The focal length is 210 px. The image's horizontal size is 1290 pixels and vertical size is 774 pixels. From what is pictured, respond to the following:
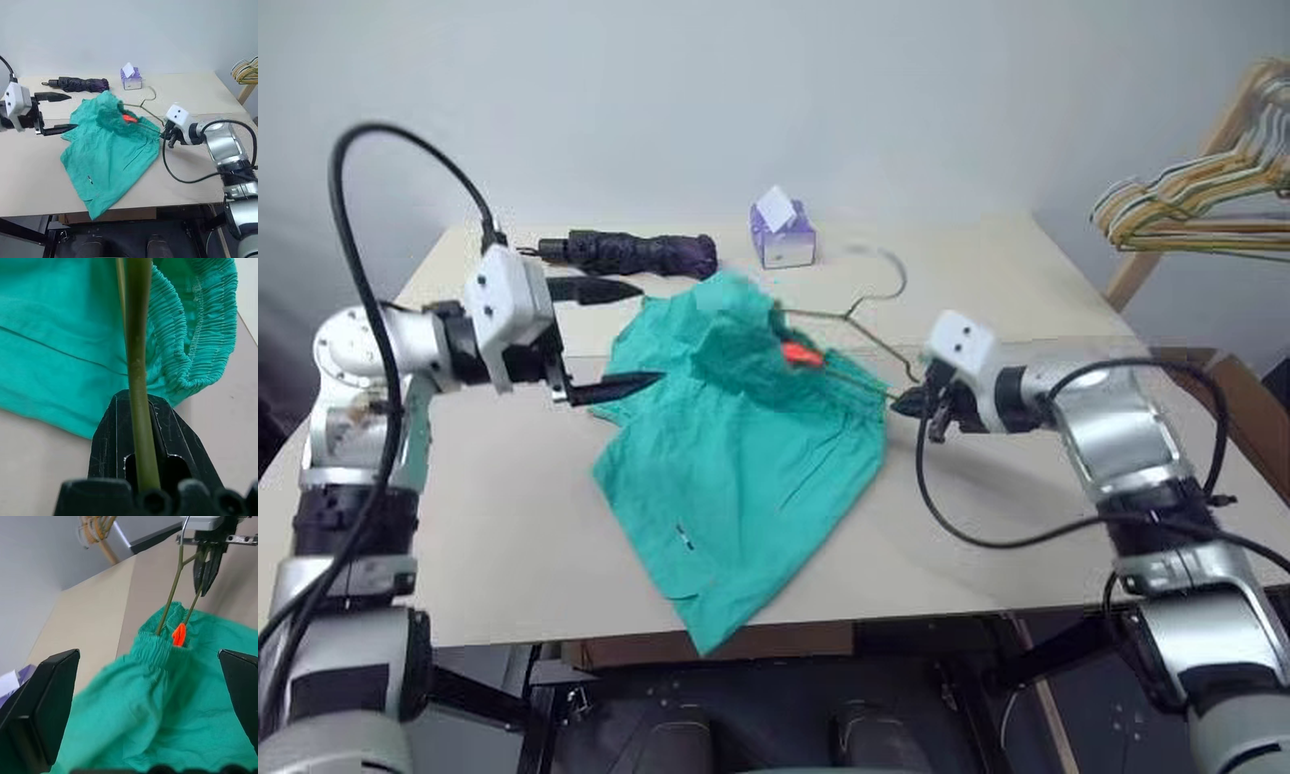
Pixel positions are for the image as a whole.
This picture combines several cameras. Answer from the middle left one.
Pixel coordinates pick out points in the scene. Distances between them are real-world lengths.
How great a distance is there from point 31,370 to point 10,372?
0.013 meters

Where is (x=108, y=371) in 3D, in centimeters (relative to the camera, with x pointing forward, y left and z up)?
(15.4, 1.5, 1.1)

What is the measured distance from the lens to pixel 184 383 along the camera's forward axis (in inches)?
4.68

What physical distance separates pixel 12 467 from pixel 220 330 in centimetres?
15.9

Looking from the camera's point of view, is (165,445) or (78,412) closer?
(165,445)

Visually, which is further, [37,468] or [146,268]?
[37,468]

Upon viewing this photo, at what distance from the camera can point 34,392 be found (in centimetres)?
14.2

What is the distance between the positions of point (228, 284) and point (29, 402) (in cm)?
14.7

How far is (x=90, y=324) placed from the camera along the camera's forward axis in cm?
16.2

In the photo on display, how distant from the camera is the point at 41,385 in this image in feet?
0.480

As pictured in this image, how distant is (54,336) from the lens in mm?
157

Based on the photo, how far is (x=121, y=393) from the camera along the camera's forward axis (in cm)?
8.0

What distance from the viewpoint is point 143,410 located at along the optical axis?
0.207 feet

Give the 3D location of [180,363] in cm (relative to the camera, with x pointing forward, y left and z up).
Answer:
(12.2, -2.9, 1.4)

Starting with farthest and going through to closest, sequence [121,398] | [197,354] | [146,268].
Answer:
[197,354]
[121,398]
[146,268]

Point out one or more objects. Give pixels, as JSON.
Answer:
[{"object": "wire hanger", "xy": [136, 338]}]

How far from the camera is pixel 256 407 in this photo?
0.241m
